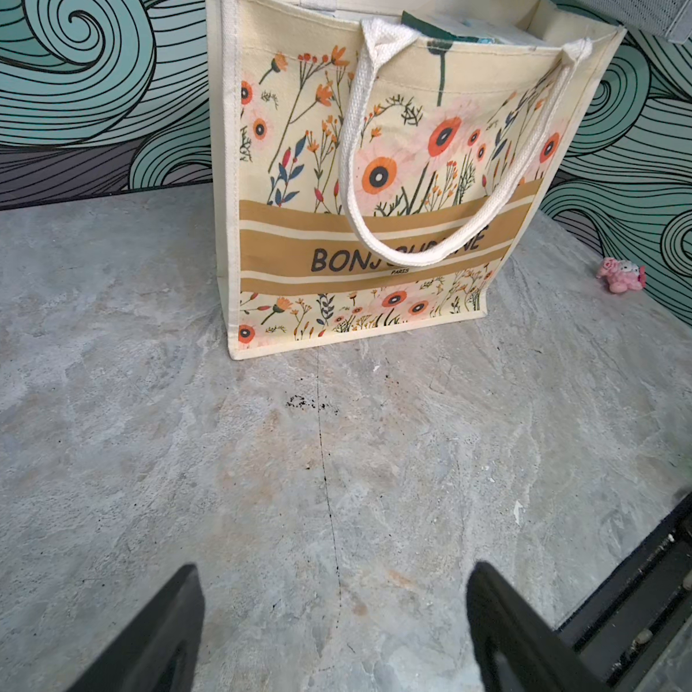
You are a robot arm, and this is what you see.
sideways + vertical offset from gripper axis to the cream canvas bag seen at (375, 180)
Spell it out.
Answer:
Three centimetres right, six centimetres up.
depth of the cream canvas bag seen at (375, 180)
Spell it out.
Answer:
Thirty-one centimetres.
